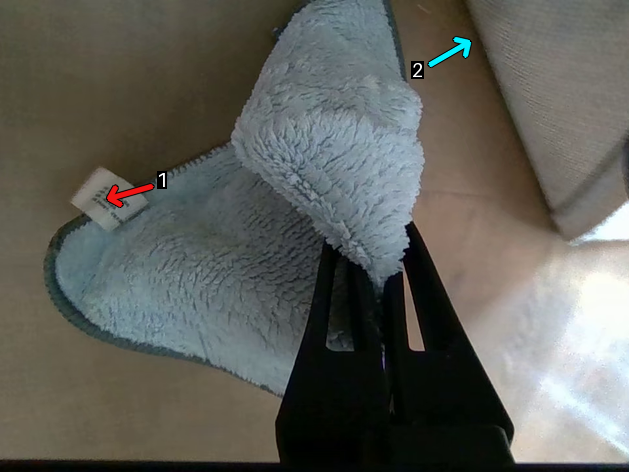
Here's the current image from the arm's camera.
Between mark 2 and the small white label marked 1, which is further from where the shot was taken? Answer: mark 2
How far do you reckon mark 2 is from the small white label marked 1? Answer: 9 in
